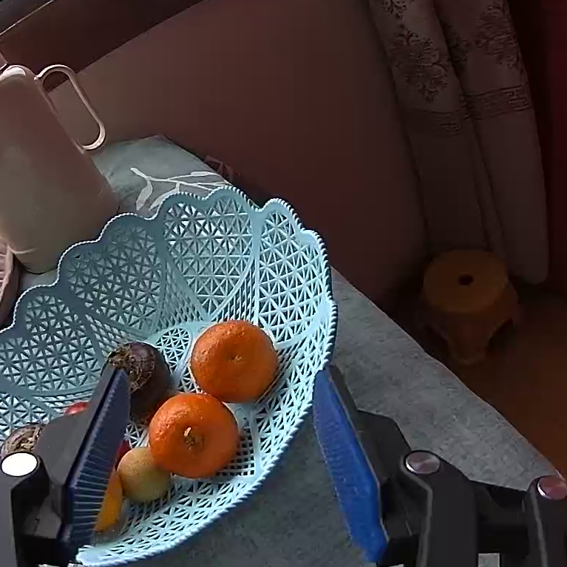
<question>Would a small pan to the left move the pale blue lattice basket at <154, 281> closer to the edge of the picture?</question>
<answer>No.</answer>
<question>After turning this image 90 degrees to the right, is the small orange at <191, 431> in the top or bottom half?</question>
<answer>Top.</answer>
